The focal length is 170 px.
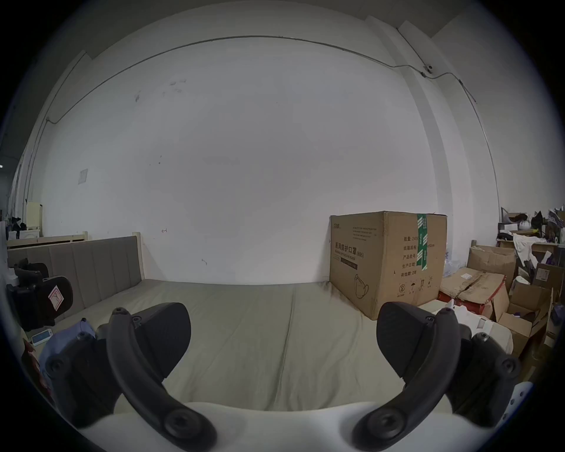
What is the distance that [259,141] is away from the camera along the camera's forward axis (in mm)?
1135

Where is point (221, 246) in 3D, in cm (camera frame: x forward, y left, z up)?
(112.9, 43.0, -14.5)

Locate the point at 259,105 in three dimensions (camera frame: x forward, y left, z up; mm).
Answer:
(1119, 186, 978)

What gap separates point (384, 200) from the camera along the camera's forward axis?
1.230 metres

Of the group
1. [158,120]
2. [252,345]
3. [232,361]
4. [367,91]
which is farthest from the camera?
[367,91]

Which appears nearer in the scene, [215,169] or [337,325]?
[337,325]

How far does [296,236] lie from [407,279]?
77.2cm

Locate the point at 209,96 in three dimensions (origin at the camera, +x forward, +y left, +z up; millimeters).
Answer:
(1072, 635, 1124)

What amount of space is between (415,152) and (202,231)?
208.8 centimetres

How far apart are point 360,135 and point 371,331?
140.6cm

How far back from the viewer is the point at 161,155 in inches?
41.45

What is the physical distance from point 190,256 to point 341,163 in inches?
53.04

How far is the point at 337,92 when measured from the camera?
116.4 centimetres

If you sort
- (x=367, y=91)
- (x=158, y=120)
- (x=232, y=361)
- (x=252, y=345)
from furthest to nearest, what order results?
(x=367, y=91) → (x=158, y=120) → (x=252, y=345) → (x=232, y=361)

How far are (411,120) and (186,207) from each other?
2.389 metres

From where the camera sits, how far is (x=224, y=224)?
1.129 metres

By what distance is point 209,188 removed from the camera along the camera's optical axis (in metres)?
1.110

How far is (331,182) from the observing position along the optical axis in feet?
3.922

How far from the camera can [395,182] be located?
4.045 ft

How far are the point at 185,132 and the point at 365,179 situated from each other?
4.968 feet

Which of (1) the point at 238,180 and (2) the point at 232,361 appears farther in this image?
(1) the point at 238,180

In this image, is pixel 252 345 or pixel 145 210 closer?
pixel 252 345

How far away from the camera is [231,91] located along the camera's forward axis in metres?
1.089
